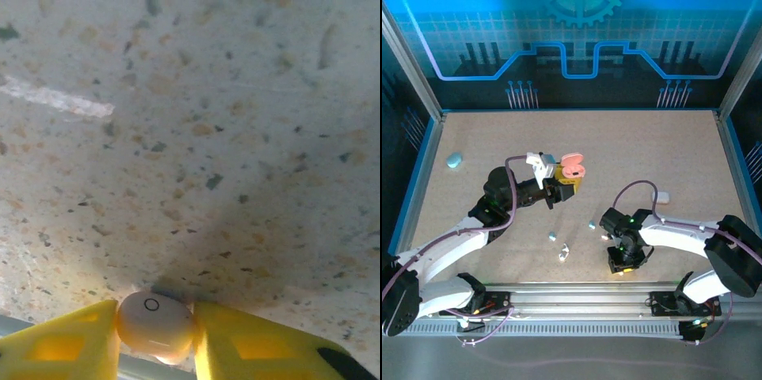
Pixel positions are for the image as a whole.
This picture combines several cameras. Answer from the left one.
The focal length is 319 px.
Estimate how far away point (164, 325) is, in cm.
8.1
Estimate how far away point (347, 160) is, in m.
0.057
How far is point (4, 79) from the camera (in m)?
0.061
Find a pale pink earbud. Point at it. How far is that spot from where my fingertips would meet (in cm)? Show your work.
Where the fingertips would meet: pixel (155, 315), depth ≈ 9.3 cm
Pale pink earbud: pixel (154, 325), depth ≈ 8.1 cm
Forward = object depth - fingertip depth = 8.1 - 9.3 = -1.2 cm
Right of the fingertips ≈ -0.1 cm
Down from the fingertips ≈ -0.2 cm
Distance = √(forward² + right² + down²) = √((-1.2)² + (-0.1)² + (-0.2)²) = 1.2 cm
